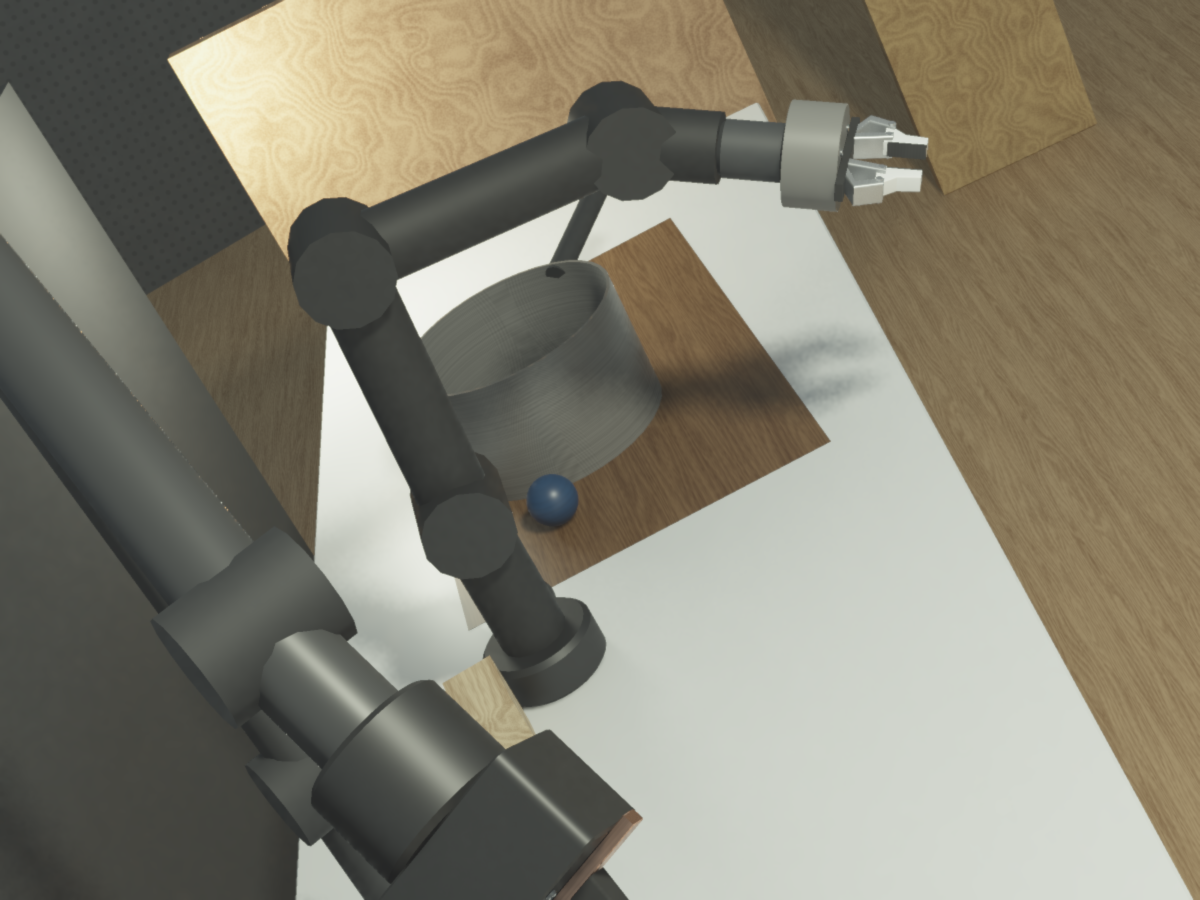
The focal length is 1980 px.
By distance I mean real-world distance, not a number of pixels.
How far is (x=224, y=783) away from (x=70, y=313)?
50.8cm

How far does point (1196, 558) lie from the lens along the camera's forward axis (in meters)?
2.271

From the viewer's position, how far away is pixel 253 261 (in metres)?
4.600

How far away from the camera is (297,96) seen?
84.40 inches

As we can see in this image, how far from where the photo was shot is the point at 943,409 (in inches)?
108.97

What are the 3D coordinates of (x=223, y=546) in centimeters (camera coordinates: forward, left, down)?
(84.3, 16.0, 4.1)

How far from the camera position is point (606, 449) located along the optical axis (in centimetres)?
167.2

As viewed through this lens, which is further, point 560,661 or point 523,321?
point 523,321

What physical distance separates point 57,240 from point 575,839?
56.91 inches

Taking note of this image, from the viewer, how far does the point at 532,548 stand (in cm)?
161.5

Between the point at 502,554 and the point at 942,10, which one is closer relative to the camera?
the point at 502,554

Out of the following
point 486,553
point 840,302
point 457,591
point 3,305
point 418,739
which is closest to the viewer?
point 418,739

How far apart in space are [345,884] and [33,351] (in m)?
0.573

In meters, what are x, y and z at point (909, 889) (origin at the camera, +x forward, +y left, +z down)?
(1.118, -0.174, 0.248)

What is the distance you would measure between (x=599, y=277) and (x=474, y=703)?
0.508 meters

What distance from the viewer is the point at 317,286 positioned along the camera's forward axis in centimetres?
126.1

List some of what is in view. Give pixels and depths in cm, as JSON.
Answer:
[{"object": "pot", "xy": [559, 391], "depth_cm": 163.5}]

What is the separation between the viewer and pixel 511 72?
84.84 inches
